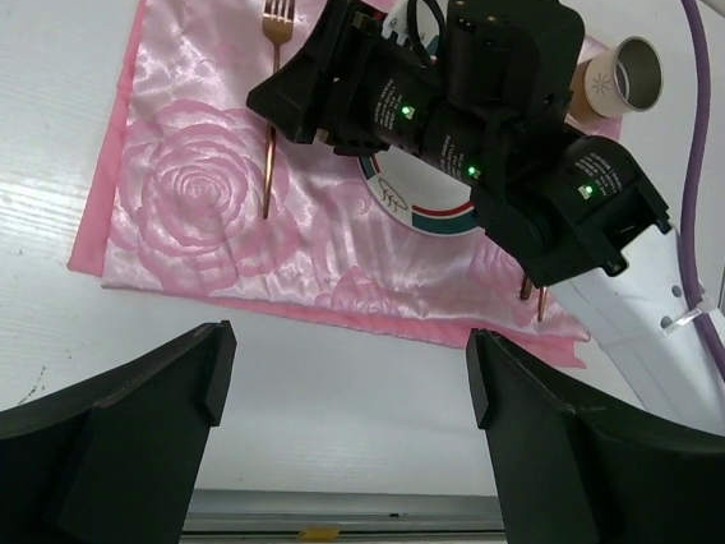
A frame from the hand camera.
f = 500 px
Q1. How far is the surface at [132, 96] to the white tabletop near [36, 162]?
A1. 8.7 cm

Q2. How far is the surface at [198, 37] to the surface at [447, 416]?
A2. 43.4 cm

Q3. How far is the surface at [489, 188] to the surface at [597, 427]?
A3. 23.1 cm

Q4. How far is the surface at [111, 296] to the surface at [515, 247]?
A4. 30.9 cm

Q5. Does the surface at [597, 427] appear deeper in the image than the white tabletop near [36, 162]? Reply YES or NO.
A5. NO

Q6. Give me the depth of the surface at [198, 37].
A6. 41.4 cm

